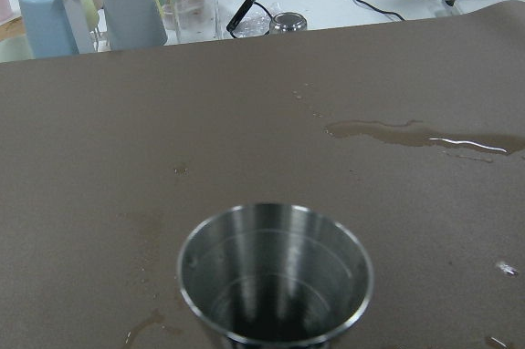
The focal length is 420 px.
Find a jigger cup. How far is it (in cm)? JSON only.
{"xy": [276, 277], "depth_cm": 20.0}
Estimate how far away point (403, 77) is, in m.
0.400
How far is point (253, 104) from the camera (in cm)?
38.6
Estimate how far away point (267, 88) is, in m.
0.403
